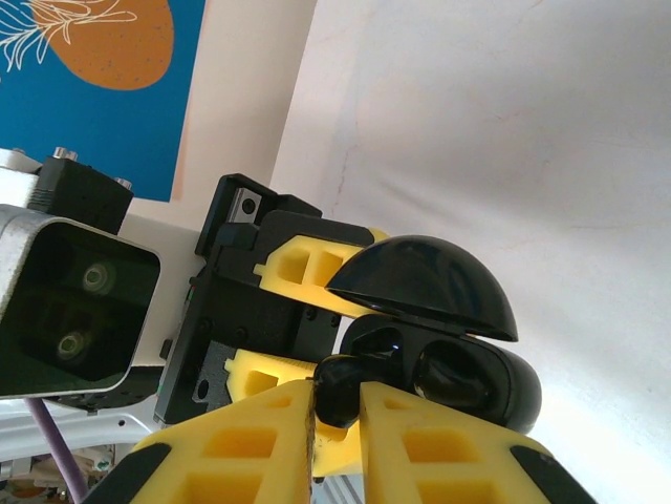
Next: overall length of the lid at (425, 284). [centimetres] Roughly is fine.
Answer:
4 centimetres
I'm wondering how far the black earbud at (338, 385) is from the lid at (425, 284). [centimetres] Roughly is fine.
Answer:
3 centimetres
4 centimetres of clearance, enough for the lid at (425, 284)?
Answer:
yes
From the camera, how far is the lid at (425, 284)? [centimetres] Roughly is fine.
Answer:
8 centimetres
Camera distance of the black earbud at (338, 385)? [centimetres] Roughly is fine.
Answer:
9 centimetres
